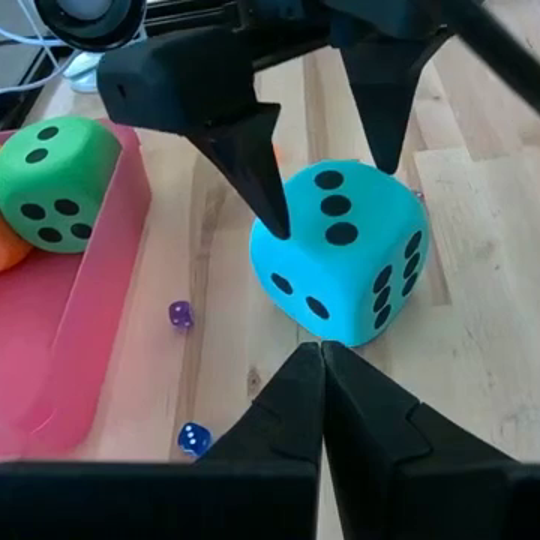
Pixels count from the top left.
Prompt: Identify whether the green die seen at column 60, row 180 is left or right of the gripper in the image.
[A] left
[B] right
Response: [A]

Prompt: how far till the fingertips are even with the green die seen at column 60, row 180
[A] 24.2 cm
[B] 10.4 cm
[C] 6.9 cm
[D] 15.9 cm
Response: [A]

